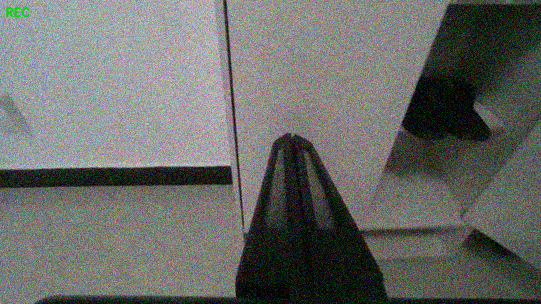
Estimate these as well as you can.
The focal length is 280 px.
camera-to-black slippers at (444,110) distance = 0.564 metres
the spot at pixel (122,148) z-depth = 0.826 metres
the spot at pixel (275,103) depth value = 0.409 metres
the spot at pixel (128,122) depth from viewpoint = 0.772 metres
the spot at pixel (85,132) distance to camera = 0.788 metres
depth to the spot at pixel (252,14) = 0.328 metres
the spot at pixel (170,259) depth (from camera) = 0.744 metres
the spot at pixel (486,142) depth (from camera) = 0.609 metres
